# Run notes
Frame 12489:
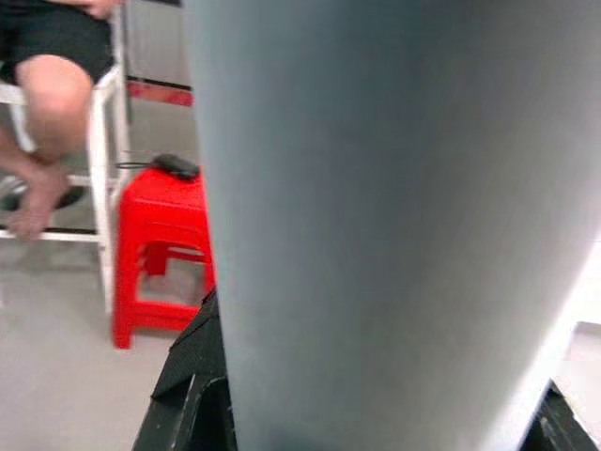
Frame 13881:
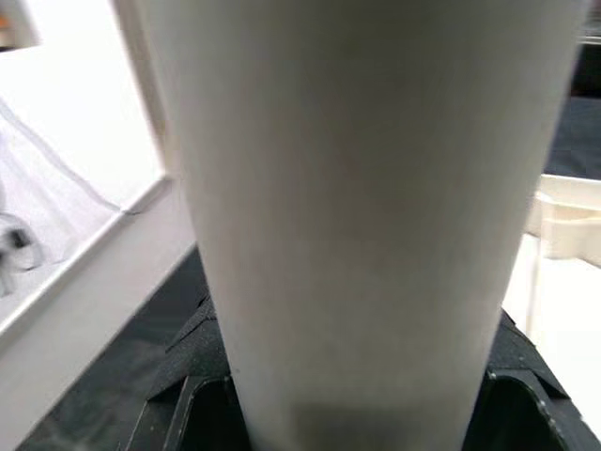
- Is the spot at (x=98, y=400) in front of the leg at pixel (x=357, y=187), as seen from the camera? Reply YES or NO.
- NO.
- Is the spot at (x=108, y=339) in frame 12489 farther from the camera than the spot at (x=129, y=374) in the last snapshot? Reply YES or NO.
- YES.
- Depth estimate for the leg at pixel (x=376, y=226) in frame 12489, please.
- ~4.6 cm.
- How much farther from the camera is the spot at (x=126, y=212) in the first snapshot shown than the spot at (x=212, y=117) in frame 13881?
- 77.6 cm.
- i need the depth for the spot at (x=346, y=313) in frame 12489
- ~5.1 cm.
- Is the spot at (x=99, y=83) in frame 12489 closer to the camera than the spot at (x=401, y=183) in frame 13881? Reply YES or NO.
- NO.
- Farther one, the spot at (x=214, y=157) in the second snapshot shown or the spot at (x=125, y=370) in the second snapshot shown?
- The spot at (x=125, y=370) in the second snapshot shown.
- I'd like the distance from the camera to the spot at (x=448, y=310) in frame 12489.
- ~4.9 cm.
